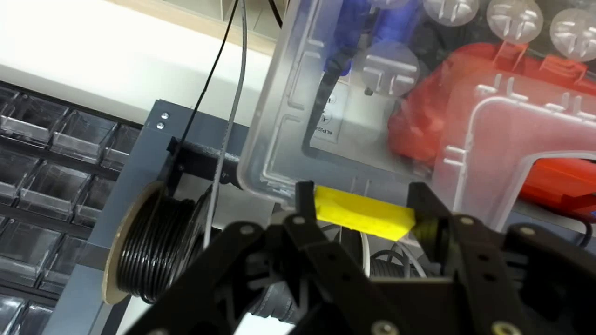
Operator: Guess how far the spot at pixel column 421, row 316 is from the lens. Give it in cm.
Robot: About 8.3 cm.
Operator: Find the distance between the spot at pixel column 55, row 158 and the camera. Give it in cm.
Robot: About 44.9 cm.
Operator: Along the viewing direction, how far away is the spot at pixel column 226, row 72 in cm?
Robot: About 58.6 cm.
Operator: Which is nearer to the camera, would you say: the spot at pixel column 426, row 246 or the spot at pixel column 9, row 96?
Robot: The spot at pixel column 426, row 246.
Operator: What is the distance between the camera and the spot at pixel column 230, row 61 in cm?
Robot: About 59.1 cm.
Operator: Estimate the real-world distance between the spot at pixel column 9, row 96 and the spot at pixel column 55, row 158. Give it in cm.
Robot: About 11.3 cm.
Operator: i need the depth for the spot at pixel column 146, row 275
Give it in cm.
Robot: About 30.8 cm.
